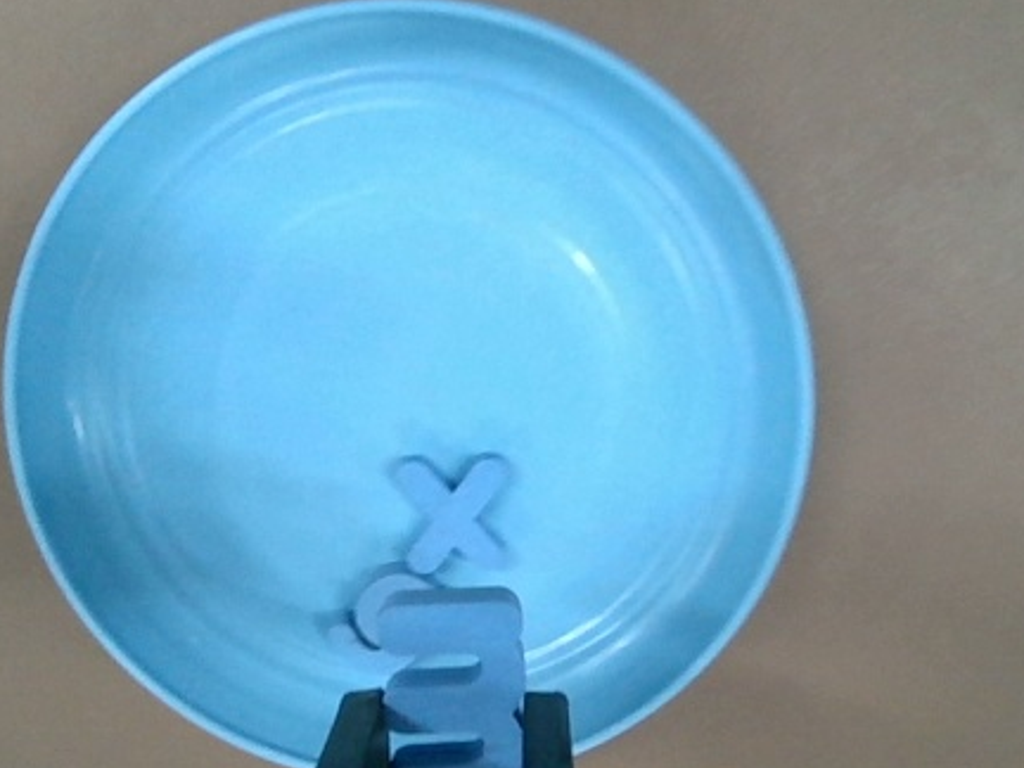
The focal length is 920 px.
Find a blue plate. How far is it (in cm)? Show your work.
Location: (385, 233)
Opposite edges: (4, 406), (806, 351)
Apparent size = sqrt((806 - 4)**2 + (406 - 351)**2) = 804 px
Real size ~ 20.2 cm
Depth = focal length * real size / apparent size = 920 * 20.2 / 804 = 23.1 cm
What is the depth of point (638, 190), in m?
0.233
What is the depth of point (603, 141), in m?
0.228
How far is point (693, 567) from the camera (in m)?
0.249
